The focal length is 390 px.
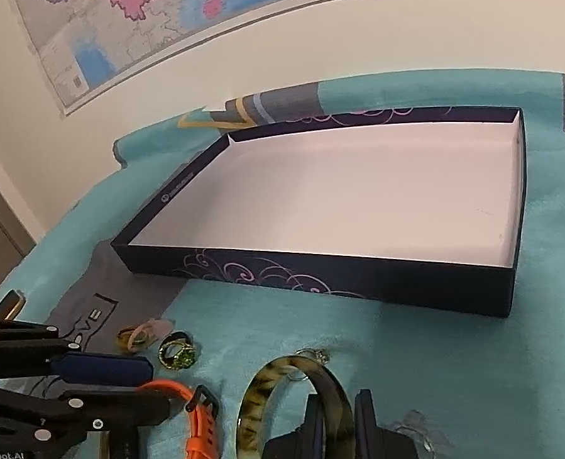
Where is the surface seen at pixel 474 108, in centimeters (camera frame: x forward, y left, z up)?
(27.2, -14.7, 10.4)

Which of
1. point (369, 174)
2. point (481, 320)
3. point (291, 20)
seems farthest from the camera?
point (291, 20)

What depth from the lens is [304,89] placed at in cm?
42.7

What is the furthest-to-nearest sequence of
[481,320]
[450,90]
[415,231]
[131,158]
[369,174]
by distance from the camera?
[131,158]
[450,90]
[369,174]
[415,231]
[481,320]

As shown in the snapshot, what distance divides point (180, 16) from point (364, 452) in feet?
1.763

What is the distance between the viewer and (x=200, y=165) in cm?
39.1

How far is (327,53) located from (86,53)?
464mm

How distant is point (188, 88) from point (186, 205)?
0.263m

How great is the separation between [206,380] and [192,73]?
452mm

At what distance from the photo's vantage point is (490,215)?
21.0 cm

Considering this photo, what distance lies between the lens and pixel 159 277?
0.293 meters

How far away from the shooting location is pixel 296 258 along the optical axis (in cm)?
19.7

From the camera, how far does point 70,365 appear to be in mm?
179

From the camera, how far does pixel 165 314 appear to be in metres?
0.254

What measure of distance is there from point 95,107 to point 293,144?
50.9 cm

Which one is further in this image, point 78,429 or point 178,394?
point 178,394

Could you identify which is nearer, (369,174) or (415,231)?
(415,231)

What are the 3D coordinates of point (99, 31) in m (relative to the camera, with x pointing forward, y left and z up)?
(0.539, 0.312, 0.346)

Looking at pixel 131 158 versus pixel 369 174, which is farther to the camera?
pixel 131 158

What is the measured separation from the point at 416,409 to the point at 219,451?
9.2 cm

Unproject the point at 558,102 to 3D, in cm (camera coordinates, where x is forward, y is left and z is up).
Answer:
(27.3, -24.0, 13.2)

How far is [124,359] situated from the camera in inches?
7.71

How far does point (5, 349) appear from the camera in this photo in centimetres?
15.9
